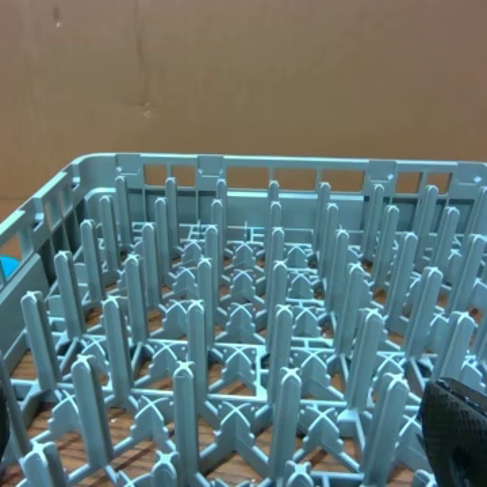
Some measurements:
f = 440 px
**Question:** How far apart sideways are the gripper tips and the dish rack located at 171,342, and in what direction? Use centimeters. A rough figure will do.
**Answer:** Left 4 cm

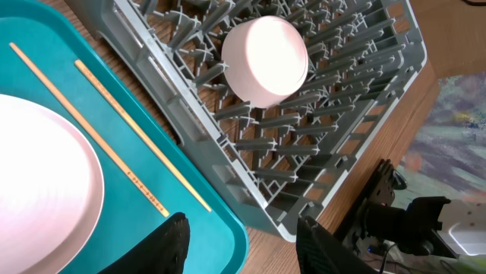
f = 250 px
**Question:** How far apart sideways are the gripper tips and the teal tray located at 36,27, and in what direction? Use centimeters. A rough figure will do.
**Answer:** Left 21 cm

